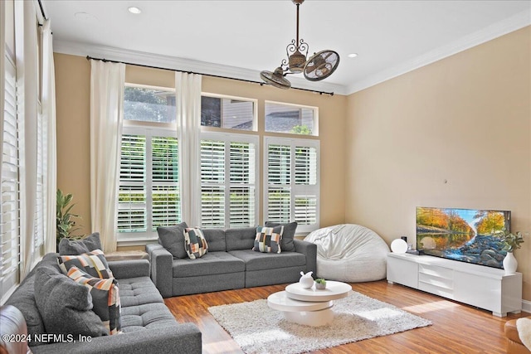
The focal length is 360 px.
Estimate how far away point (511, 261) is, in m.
3.977
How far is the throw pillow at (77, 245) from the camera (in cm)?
317.2
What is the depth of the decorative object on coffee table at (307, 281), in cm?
373.2
